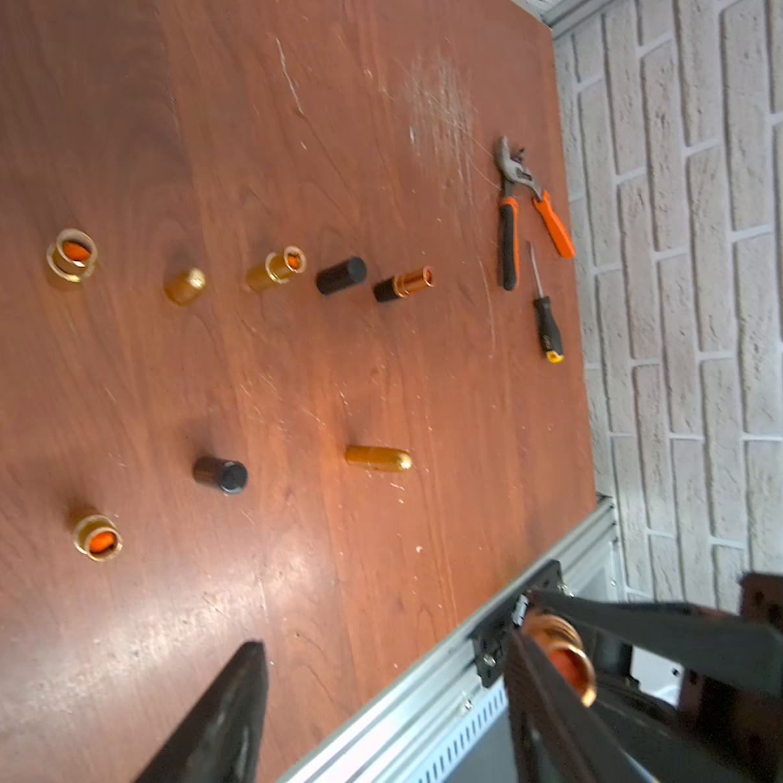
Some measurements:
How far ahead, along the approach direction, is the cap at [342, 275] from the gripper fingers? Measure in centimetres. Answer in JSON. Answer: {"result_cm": 30.2}
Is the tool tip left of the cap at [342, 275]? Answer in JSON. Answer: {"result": false}
